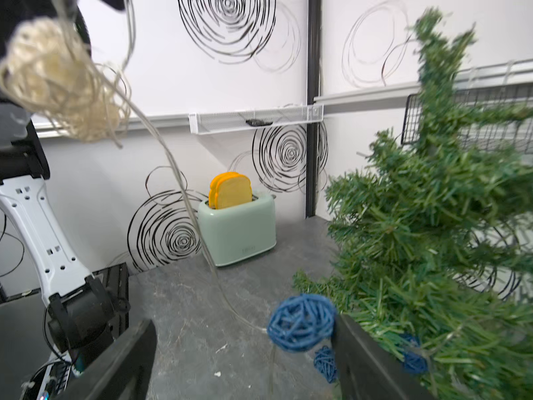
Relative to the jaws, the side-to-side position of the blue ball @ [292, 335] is 2.0 centimeters to the right.
